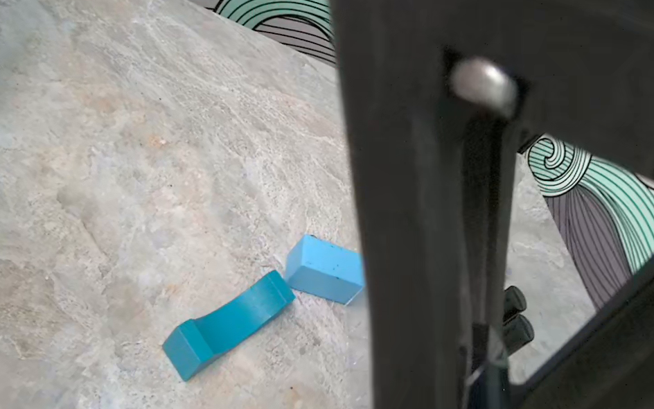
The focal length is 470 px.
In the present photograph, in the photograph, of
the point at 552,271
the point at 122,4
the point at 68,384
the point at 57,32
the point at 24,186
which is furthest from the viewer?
the point at 552,271

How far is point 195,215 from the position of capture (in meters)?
0.378

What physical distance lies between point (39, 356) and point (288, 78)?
1.041 ft

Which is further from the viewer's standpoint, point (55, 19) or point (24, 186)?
point (55, 19)

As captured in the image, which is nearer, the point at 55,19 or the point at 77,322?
the point at 77,322

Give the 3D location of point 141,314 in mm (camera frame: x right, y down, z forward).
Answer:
(-104, 59, 327)

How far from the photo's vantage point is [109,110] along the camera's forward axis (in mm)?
388

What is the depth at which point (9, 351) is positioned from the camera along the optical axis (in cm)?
29.0

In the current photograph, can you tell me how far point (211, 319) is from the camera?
1.064 ft

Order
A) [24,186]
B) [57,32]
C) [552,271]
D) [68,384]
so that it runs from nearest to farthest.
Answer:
[68,384] < [24,186] < [57,32] < [552,271]

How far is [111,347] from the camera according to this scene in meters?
0.310

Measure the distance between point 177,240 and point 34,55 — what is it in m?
0.159

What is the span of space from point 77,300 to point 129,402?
0.062 meters

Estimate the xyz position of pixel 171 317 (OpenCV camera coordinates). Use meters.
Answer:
(-0.090, 0.063, 0.333)

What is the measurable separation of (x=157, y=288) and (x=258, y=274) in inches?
2.66

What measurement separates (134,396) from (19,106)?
0.626 feet

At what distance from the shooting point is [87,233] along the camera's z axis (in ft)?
1.104

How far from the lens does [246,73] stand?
0.489 m

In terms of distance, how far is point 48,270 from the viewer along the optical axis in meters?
0.316

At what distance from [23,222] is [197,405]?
140 mm

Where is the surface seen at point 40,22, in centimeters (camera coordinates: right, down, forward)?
(-20.2, -12.9, 39.8)

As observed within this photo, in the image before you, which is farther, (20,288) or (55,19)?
(55,19)

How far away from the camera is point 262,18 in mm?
605
